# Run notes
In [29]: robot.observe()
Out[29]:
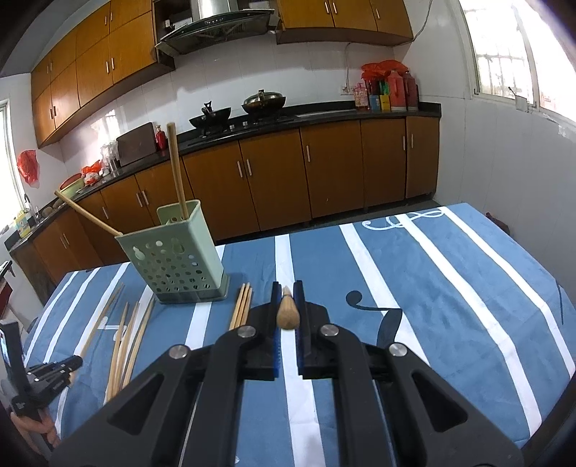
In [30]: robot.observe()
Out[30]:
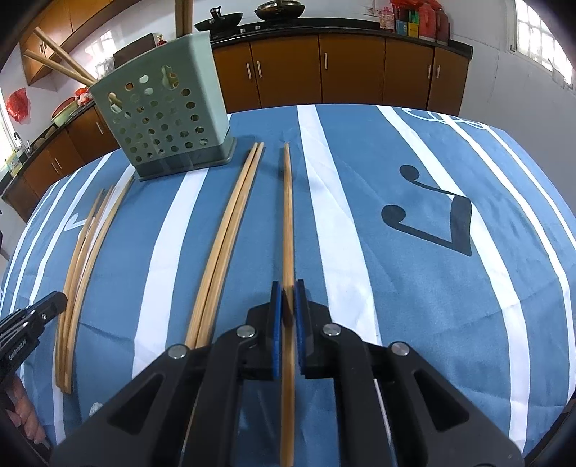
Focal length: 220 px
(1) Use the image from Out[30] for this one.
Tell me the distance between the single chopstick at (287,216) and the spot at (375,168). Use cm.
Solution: Approximately 10.4 centimeters.
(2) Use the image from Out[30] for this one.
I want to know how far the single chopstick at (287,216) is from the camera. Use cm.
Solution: Approximately 16.7 centimeters.
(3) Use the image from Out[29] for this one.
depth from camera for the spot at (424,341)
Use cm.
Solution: Approximately 20.2 centimeters.
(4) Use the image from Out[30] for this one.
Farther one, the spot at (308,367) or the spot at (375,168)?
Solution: The spot at (375,168).
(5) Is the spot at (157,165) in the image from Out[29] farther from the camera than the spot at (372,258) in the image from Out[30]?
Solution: Yes.
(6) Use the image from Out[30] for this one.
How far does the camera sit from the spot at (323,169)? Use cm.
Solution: Approximately 20.2 centimeters.
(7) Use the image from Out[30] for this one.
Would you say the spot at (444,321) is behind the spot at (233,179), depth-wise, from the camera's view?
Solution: No.
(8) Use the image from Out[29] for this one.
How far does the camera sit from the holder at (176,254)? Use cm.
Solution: Approximately 26.7 centimeters.
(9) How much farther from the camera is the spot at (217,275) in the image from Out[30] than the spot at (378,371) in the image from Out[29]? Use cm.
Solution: 7.4 centimeters.
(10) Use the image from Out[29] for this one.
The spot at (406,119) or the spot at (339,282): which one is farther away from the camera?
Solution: The spot at (406,119).
